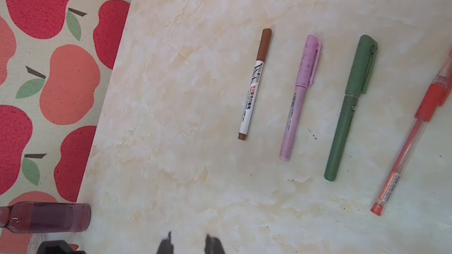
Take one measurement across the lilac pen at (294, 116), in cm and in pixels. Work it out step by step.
Actual size ≈ 13.5 cm
Endpoints: (284, 160), (315, 37)
Apparent size = √((315 - 284)² + (160 - 37)²) = 127 px
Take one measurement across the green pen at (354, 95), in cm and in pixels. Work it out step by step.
Actual size ≈ 13.7 cm
Endpoints: (331, 180), (370, 37)
Apparent size = √((370 - 331)² + (180 - 37)²) = 148 px
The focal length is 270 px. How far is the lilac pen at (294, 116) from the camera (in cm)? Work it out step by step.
Depth = focal length · actual size / apparent size = 270 · 13.5 / 127 = 28.7 cm
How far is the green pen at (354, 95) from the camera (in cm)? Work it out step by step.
Depth = focal length · actual size / apparent size = 270 · 13.7 / 148 = 25.0 cm
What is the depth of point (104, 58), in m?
0.730
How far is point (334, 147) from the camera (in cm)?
26.5
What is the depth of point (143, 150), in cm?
50.1
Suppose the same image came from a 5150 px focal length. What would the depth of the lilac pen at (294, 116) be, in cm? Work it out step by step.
Depth = focal length · actual size / apparent size = 5150 · 13.5 / 127 = 547.4 cm
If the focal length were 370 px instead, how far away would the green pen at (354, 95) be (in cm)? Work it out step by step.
Depth = focal length · actual size / apparent size = 370 · 13.7 / 148 = 34.2 cm
